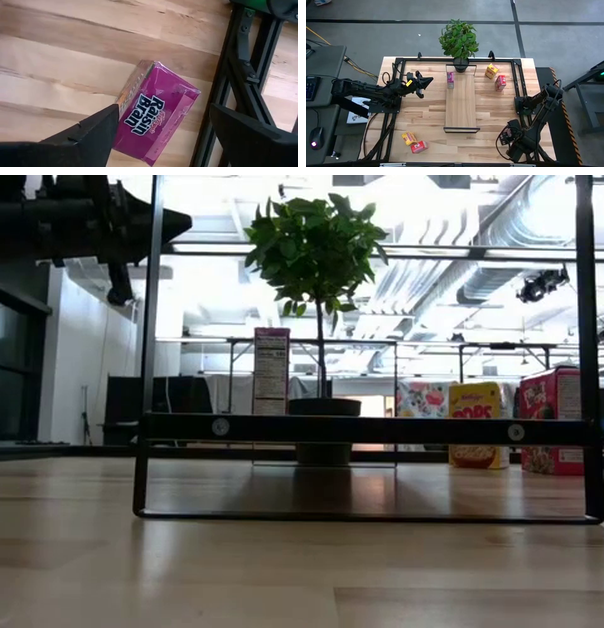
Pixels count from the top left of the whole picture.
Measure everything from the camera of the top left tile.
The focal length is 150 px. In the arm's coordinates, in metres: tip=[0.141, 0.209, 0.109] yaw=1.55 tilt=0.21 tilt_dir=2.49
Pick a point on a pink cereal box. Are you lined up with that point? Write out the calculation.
Pink cereal box: at (156, 118)
Where the gripper would land: (166, 110)
Error right in the picture ≈ -0.009 m
Error up in the picture ≈ -0.002 m
Picture right, in the arm's axes = (cos(yaw), sin(yaw)) = (cos(1.55), sin(1.55)) = (0.021, 1.000)
Picture up, in the arm's axes = (-sin(yaw), cos(yaw)) = (-1.000, 0.021)
Move = error right × picture right + error up × picture up = -0.009 × (0.021, 1.000) + (-0.002) × (-1.000, 0.021) = (0.002, -0.009) m
New position = tip + move = (0.141, 0.209) + (0.002, -0.009) = (0.143, 0.200) m
Distance to move = √(0.002² + (-0.009)²) = 0.009 m
Lined up (within 0.02 m)? 0.009 < 0.02, so yes
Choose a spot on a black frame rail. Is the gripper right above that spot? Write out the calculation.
Black frame rail: at (242, 83)
Where the gripper would land: (166, 110)
Error right in the picture ≈ 0.113 m
Error up in the picture ≈ 0.005 m
Picture right, in the arm's axes = (cos(yaw), sin(yaw)) = (cos(1.55), sin(1.55)) = (0.021, 1.000)
Picture up, in the arm's axes = (-sin(yaw), cos(yaw)) = (-1.000, 0.021)
Move = error right × picture right + error up × picture up = 0.113 × (0.021, 1.000) + 0.005 × (-1.000, 0.021) = (-0.003, 0.113) m
New position = tip + move = (0.141, 0.209) + (-0.003, 0.113) = (0.138, 0.322) m
Distance to move = √((-0.003)² + 0.113²) = 0.113 m
Lined up (within 0.02 m)? 0.113 ≥ 0.02, so no
